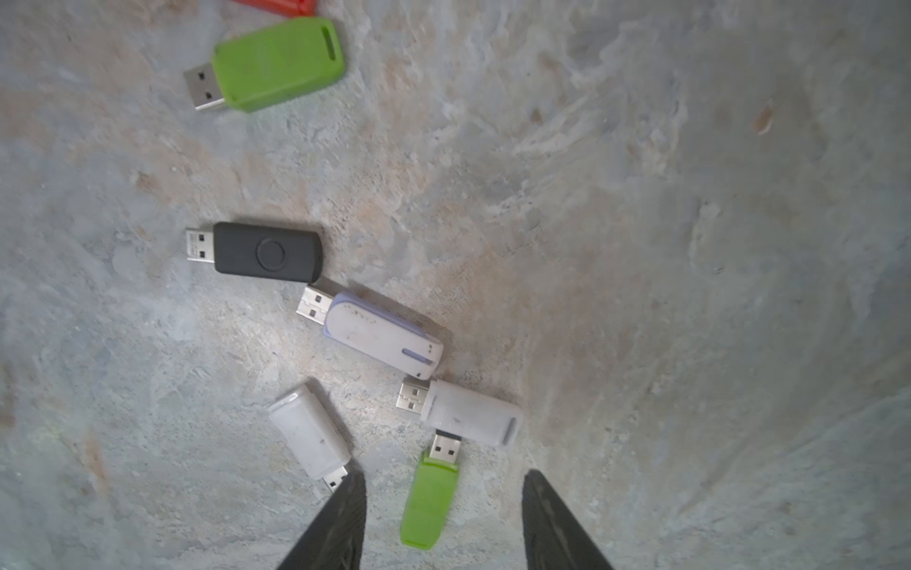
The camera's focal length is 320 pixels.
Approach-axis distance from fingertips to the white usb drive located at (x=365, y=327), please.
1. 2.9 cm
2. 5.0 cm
2.
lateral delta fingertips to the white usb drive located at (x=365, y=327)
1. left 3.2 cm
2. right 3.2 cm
1.
